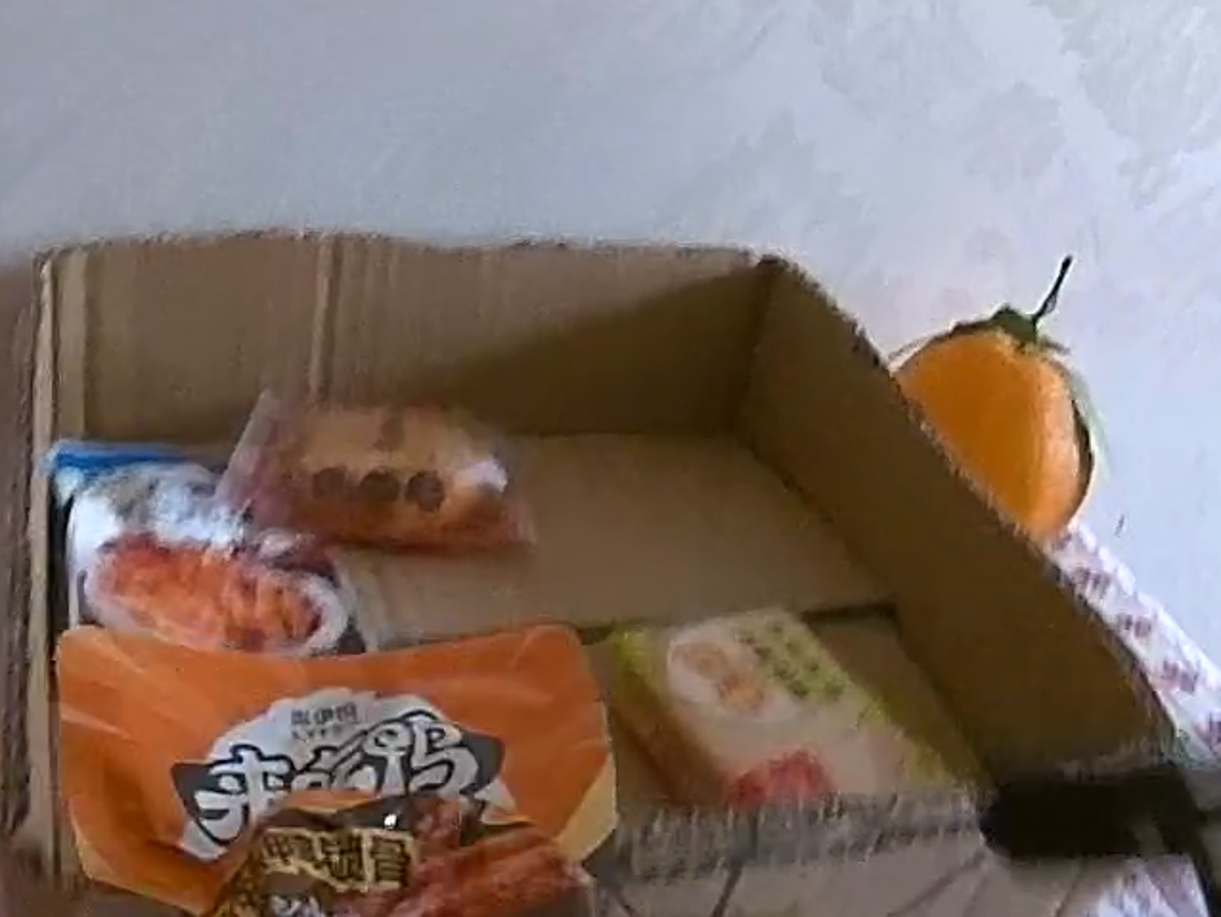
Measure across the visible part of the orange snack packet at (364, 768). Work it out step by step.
Real size ≈ 6.8 cm
Edge pixels: (62, 768), (611, 768)
Size in pixels = 611 - 62 = 549 px
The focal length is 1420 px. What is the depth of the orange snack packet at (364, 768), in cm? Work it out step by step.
Distance = focal length · real size / size in pixels = 1420 · 6.8 / 549 = 17.6 cm
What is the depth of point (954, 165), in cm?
47.6
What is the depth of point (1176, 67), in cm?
46.7
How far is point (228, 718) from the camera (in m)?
0.17
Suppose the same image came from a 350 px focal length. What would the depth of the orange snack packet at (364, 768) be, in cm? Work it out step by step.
Distance = focal length · real size / size in pixels = 350 · 6.8 / 549 = 4.3 cm
